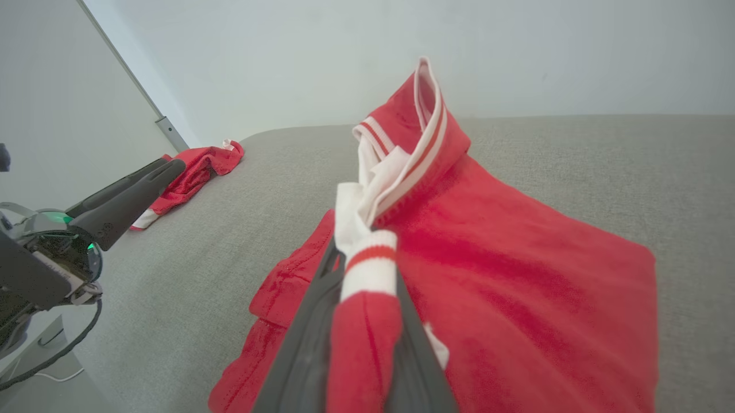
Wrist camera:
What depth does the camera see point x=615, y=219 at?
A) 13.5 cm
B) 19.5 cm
B
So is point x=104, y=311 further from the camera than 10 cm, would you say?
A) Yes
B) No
A
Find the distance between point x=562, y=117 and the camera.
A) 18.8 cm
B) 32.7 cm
B
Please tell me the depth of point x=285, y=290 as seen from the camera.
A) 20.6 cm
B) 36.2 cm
A
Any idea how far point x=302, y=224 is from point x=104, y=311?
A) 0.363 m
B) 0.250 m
B
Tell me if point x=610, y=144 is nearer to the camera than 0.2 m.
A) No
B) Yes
A
